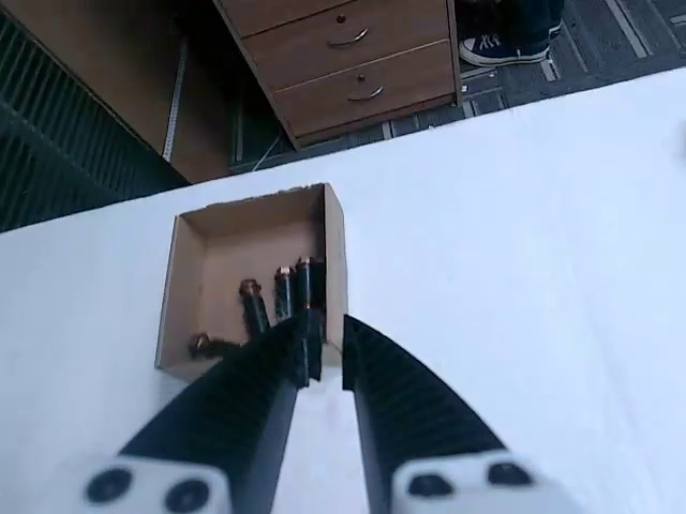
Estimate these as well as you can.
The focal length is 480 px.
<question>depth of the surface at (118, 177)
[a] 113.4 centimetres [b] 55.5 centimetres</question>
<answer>[a] 113.4 centimetres</answer>
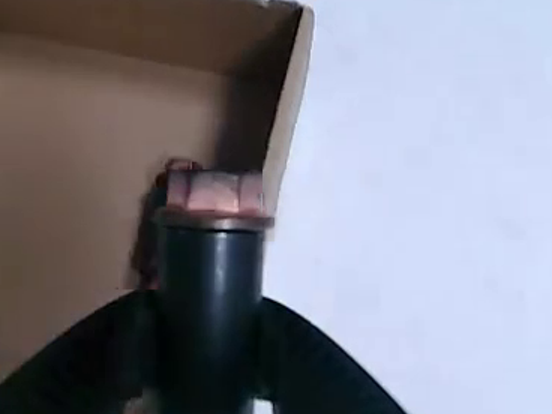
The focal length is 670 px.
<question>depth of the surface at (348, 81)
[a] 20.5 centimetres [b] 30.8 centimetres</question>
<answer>[b] 30.8 centimetres</answer>
